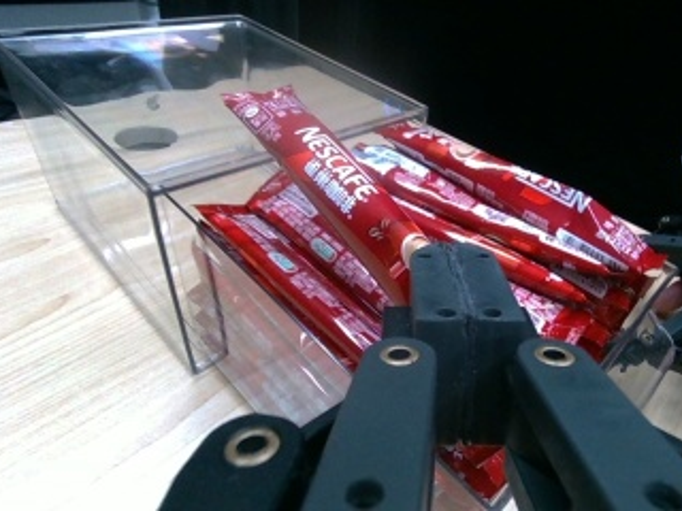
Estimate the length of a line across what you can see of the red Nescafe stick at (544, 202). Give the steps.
Physical span: about 14.0 cm
Opposite edges: (398, 124), (661, 265)
Apparent span = sqrt((661 - 398)^2 + (265 - 124)^2) = 298 px
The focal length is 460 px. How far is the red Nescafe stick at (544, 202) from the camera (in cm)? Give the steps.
Depth = focal length * physical span / apparent span = 460 * 14.0 / 298 = 21.6 cm
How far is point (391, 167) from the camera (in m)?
0.211
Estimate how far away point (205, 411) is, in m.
0.219
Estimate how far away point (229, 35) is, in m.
0.311
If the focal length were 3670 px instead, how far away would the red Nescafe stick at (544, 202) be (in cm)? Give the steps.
Depth = focal length * physical span / apparent span = 3670 * 14.0 / 298 = 172.4 cm
